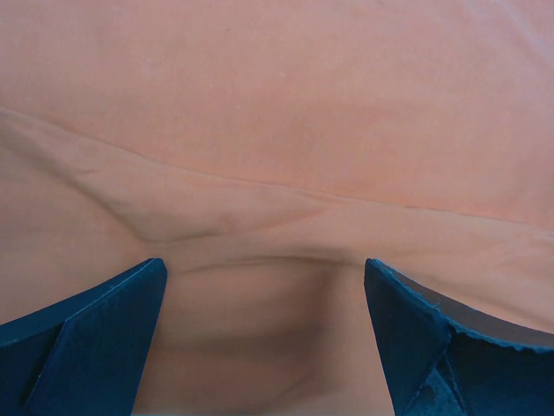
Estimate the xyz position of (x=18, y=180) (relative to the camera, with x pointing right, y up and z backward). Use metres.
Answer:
(-0.109, 0.012, -0.145)

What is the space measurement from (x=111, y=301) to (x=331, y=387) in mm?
113

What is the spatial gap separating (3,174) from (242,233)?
0.339ft

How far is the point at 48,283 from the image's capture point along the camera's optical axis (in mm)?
141

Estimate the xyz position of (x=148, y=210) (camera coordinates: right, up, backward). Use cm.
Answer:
(-5.8, -0.1, -15.6)

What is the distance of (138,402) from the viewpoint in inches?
5.56

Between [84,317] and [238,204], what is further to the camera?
[238,204]

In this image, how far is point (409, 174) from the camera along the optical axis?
19.5 centimetres

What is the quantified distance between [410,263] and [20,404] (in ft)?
0.56

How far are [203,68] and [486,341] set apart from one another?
0.17m

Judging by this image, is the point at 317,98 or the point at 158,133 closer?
the point at 158,133

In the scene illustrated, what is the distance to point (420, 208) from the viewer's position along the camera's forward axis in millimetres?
193

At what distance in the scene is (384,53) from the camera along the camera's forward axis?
205mm

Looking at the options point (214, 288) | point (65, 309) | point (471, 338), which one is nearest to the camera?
point (471, 338)

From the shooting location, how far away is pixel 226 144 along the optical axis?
170 mm

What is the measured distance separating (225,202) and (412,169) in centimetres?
10.9

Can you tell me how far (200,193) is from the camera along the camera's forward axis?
16.3cm

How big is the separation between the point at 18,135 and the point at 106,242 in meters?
0.06

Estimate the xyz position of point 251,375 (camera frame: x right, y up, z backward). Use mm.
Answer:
(-12, -76, -154)

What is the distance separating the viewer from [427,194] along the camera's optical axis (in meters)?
0.20

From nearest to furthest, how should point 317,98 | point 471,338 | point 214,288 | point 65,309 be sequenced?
point 471,338 < point 65,309 < point 214,288 < point 317,98

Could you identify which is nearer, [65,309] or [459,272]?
[65,309]

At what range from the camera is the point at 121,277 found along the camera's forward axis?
0.392 feet
